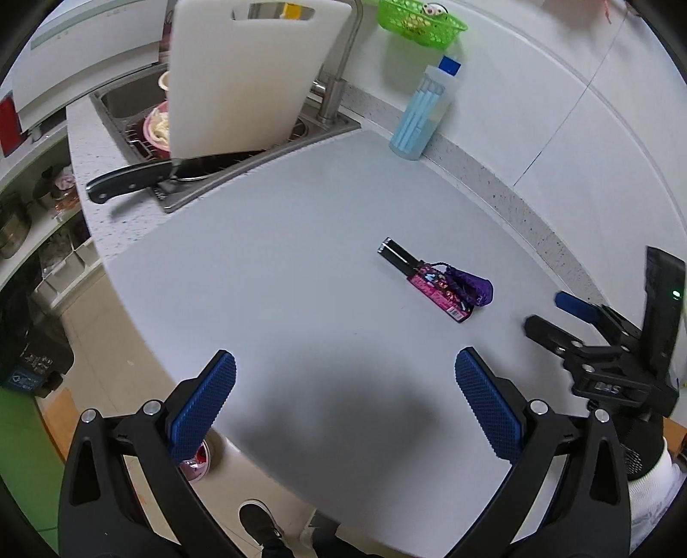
Query: Looking at this photo, is the point at x=254, y=179 or the point at x=196, y=256 farther from where the picture was taken?
Result: point at x=254, y=179
Query: How far into the scene is the point at x=269, y=456, counting from the camera in millimeters?
Result: 163
Query: depth from camera for the point at x=518, y=322
In millimeters, please.
Result: 313
Query: closest to cam between the point at x=411, y=346 and the point at x=310, y=95?
Result: point at x=411, y=346
Query: Estimate how far from the lens the point at x=241, y=422 is. In millimeters, please.
Result: 172
